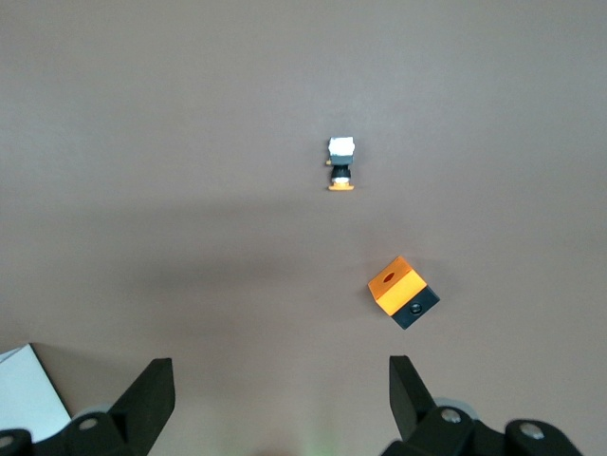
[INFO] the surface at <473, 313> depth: 619 mm
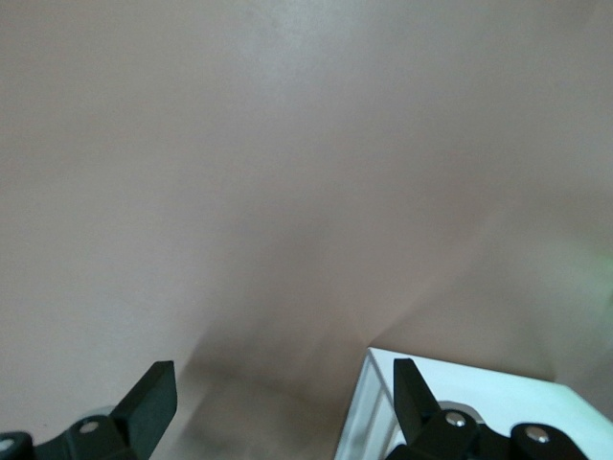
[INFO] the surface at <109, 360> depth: 547 mm
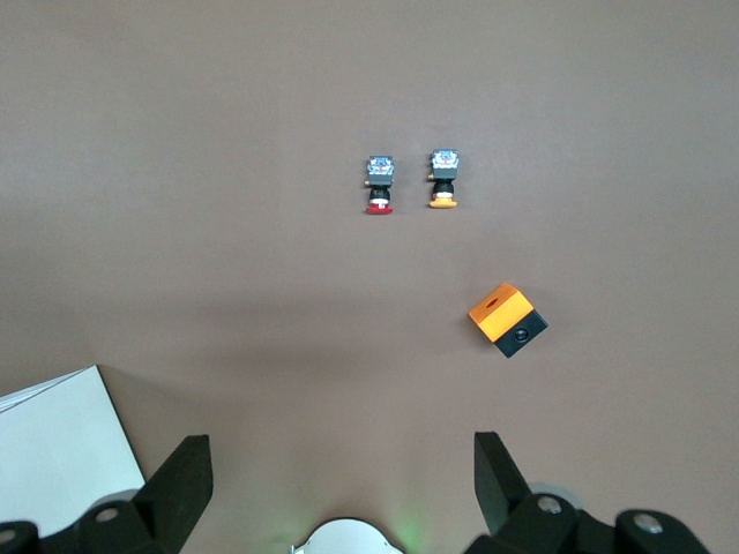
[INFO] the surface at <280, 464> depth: 722 mm
